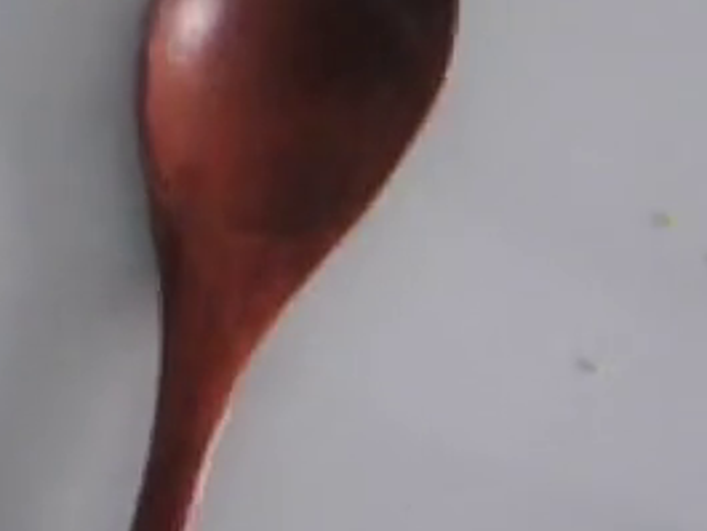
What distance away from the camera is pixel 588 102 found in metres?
0.213

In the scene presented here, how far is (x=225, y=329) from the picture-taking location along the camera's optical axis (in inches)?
7.46

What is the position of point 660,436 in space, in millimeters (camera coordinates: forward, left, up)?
(221, -49, -28)

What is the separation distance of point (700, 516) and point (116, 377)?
0.100m

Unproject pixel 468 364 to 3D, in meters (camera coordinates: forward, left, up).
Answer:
(0.209, -0.018, -0.016)

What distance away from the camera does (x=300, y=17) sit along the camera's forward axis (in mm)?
188

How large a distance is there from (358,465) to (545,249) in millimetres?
45

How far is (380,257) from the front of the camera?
0.204 metres

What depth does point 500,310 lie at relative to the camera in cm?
21.0

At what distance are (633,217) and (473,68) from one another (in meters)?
0.036

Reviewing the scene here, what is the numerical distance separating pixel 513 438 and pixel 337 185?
52mm

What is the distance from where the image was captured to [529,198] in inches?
8.30

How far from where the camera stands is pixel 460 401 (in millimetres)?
209

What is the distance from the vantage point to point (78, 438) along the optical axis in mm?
191

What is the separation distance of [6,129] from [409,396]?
2.90 inches

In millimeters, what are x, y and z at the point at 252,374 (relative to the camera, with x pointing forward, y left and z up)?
(198, 15, -17)

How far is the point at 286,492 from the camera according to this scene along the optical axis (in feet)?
0.659

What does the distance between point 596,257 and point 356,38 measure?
0.055 metres

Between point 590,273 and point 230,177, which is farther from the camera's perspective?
point 590,273

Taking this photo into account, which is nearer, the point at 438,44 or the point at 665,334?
the point at 438,44
